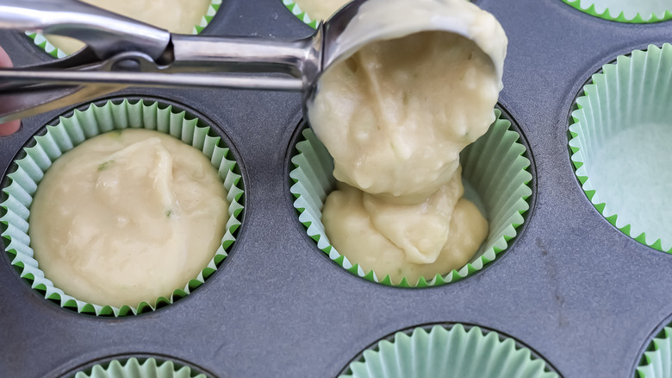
- the paper cupcake liner at (477, 172), width
Round it.
- 7 cm
- What's the actual width across the pale yellow batter at (127, 217)? Round it.
- 6 cm
- How far does the camera sit from the pale yellow batter at (127, 217)? Round it.
- 28 cm
